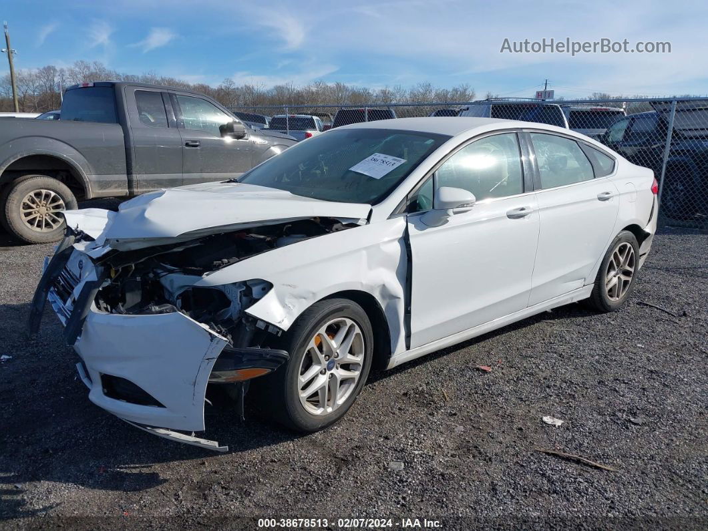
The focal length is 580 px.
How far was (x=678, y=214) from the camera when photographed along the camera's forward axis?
1062 cm

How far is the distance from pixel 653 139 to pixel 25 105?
40336 millimetres

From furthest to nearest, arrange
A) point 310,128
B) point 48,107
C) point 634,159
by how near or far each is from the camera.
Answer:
point 48,107 → point 310,128 → point 634,159

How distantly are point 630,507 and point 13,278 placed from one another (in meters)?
5.93

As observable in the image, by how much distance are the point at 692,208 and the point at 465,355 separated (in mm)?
8303

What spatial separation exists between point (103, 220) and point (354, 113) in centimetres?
1260

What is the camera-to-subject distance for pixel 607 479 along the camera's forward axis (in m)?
2.88

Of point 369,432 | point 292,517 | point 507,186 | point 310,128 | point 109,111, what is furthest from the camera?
point 310,128

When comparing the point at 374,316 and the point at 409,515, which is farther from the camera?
the point at 374,316

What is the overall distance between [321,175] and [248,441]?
186cm

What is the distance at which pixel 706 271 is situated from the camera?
695 centimetres

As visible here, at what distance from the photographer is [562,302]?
4730 millimetres

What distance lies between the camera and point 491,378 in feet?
13.0

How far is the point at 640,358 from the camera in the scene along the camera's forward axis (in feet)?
14.4

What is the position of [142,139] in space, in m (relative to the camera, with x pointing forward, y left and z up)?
(7.75, 2.84, 1.70)

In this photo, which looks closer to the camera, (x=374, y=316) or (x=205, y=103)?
(x=374, y=316)

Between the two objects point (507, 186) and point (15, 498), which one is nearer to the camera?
point (15, 498)

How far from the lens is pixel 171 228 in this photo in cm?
290

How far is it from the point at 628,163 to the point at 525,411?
299 cm

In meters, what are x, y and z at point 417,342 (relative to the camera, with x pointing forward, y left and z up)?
(3.63, -0.40, -0.49)

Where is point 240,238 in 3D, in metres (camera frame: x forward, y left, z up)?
(3.45, 0.68, 0.16)

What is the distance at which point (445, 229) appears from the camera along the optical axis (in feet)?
11.9

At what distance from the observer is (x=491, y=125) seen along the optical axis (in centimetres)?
421
